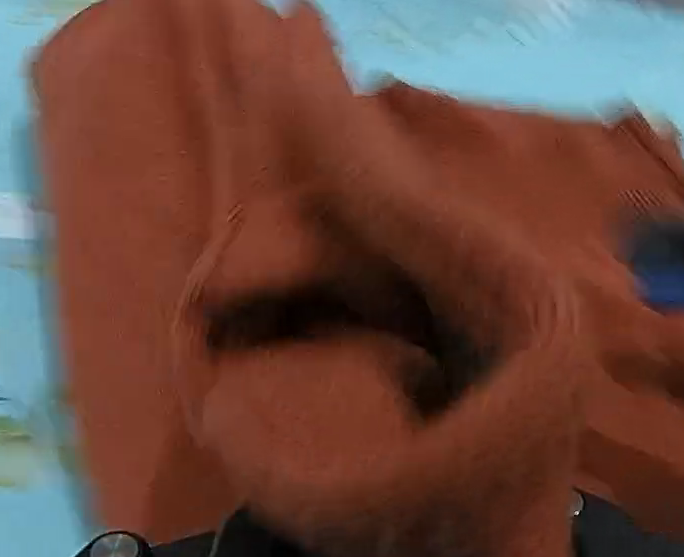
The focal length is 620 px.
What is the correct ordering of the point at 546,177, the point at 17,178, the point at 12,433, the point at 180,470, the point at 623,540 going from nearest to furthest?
the point at 623,540 → the point at 180,470 → the point at 12,433 → the point at 17,178 → the point at 546,177

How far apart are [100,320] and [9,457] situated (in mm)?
63

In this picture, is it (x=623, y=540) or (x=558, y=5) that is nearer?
(x=623, y=540)

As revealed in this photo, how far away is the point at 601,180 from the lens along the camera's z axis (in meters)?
0.31

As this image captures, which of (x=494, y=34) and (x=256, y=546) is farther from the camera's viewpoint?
(x=494, y=34)

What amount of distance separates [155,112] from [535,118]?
0.21 m

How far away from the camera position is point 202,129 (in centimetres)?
21.1

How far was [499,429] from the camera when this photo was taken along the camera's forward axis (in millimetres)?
69

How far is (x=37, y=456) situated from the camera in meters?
0.19

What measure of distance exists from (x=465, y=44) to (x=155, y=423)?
33.5 centimetres

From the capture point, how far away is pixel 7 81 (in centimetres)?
29.0

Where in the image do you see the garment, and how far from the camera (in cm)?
[204,171], 20.7 cm

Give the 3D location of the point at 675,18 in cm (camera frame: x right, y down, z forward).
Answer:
(29.8, -23.4, 46.5)

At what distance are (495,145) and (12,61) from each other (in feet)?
0.90

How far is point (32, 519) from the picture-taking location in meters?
0.17

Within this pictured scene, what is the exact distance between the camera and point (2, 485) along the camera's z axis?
0.587 feet

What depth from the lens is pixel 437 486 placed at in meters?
0.07

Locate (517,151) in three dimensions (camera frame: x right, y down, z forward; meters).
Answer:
(0.092, -0.067, 0.313)
